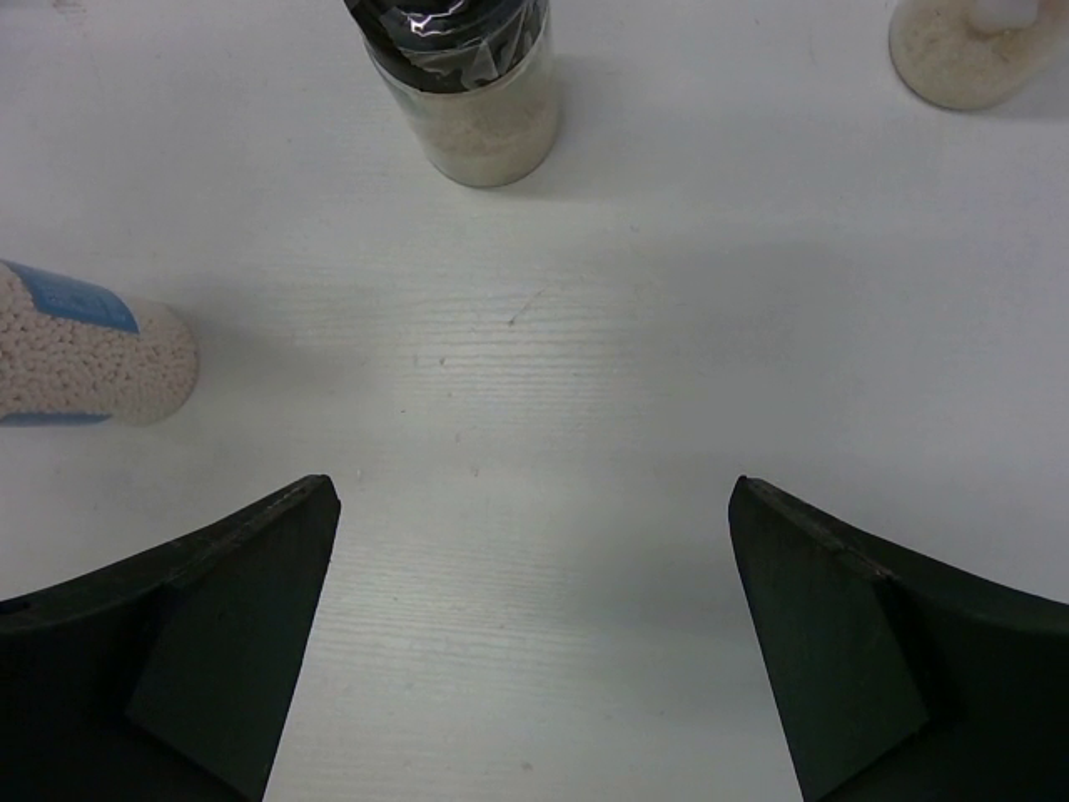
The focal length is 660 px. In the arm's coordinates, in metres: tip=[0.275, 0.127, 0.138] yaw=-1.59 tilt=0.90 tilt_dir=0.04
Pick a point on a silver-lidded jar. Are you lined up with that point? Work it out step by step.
Silver-lidded jar: pixel (465, 65)
Spot straight below the gripper: (560, 459)
Offset right in the image ~ -0.022 m
Offset up in the image ~ 0.123 m
Image right, in the arm's axes = (cos(yaw), sin(yaw)) = (cos(-1.59), sin(-1.59)) = (-0.019, -1.000)
Image up, in the arm's axes = (-sin(yaw), cos(yaw)) = (1.000, -0.019)
Move = offset right * image right + offset up * image up = -0.022 * (-0.019, -1.000) + 0.123 * (1.000, -0.019) = (0.123, 0.020) m
New position = tip + move = (0.275, 0.127) + (0.123, 0.020) = (0.398, 0.147) m
Length of the move = sqrt(0.123**2 + 0.020**2) = 0.125 m
Lined up (within 0.02 m)? 0.125 >= 0.02, so no
